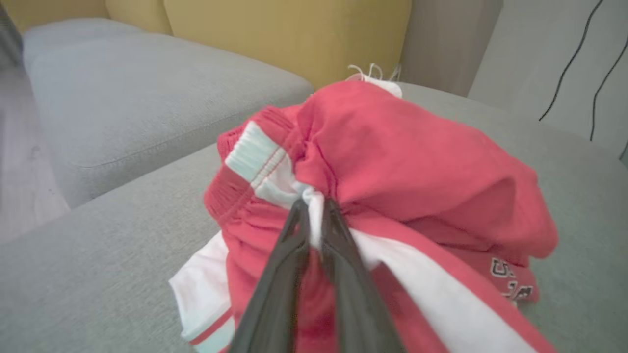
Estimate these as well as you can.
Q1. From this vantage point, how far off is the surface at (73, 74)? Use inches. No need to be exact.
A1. about 24 inches

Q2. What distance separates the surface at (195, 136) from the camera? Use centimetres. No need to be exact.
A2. about 44 centimetres

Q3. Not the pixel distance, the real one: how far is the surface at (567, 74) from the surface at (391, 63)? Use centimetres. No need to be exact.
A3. about 55 centimetres

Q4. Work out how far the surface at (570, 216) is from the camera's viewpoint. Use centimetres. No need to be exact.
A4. about 23 centimetres

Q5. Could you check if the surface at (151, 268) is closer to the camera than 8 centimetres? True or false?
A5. false

